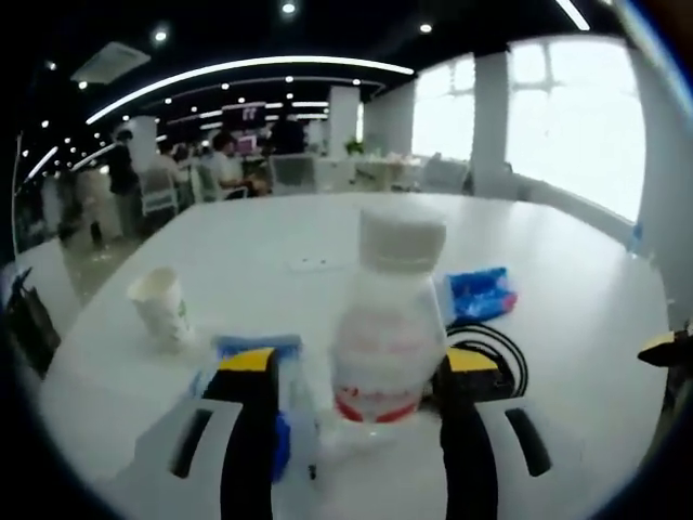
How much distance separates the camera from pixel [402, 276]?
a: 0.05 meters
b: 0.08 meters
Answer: b
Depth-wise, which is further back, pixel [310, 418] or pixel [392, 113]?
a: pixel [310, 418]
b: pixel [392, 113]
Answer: b
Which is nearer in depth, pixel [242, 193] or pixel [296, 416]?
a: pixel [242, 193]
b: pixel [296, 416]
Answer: b
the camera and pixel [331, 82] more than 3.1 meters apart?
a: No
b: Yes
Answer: b
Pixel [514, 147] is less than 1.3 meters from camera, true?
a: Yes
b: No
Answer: b
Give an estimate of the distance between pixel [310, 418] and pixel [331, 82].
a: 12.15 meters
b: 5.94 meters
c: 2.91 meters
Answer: b
